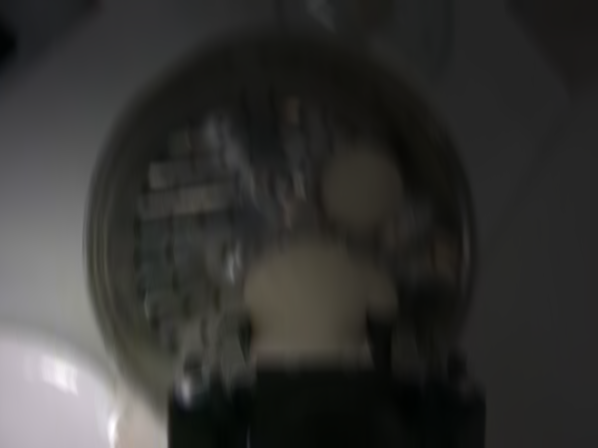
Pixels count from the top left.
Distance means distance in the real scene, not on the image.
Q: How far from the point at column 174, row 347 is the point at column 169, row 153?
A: Approximately 6.0 inches.
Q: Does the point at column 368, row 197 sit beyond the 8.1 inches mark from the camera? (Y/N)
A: Y
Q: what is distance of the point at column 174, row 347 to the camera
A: Close to 12.3 inches.
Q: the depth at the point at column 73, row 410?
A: I'd say 15.7 inches.
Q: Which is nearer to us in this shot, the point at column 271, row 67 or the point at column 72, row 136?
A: The closer one is the point at column 271, row 67.
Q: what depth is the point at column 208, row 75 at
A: 12.3 inches.
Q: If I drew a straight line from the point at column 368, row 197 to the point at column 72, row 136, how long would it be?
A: The distance is about 12.6 inches.
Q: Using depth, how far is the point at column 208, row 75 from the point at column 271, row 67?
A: Approximately 2.1 inches.
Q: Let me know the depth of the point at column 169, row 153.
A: About 12.4 inches from the camera.
